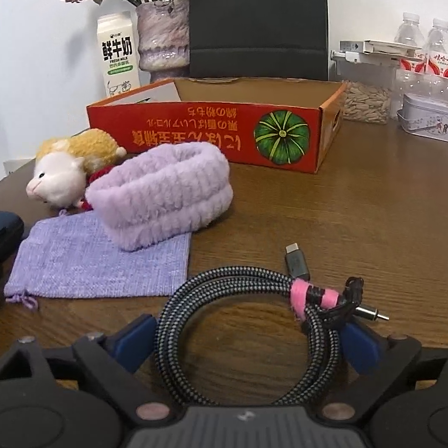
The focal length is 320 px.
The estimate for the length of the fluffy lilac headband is 9.6 cm.
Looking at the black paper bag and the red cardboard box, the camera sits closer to the red cardboard box.
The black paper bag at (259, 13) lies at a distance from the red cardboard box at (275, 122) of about 30.6 cm.
